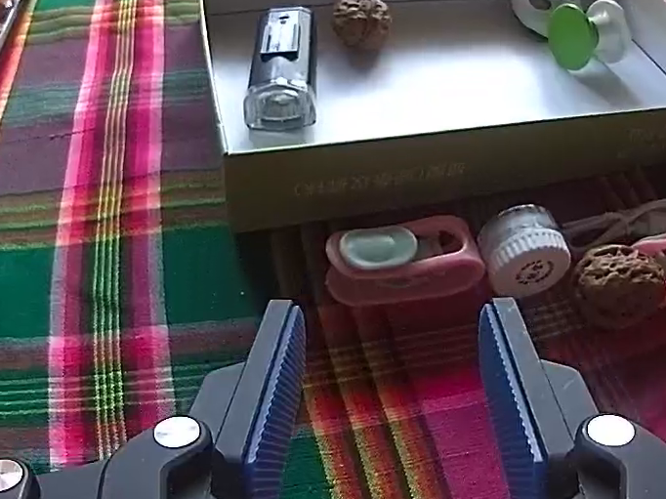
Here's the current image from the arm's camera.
If the robot picked up the shallow rectangular cardboard tray located at [488, 164], which way would it have to carry it in the image to reach the white ridged cylinder, down or up?

down

As seen in the frame, should the white ridged cylinder be carried up or down to reach the white-and-green spool?

up

Is the white ridged cylinder thinner than 60mm across? Answer yes or no.

yes

To bring the pink rounded case located at [403, 259] to the white ridged cylinder, is the motion to the right or to the left in the image?

right

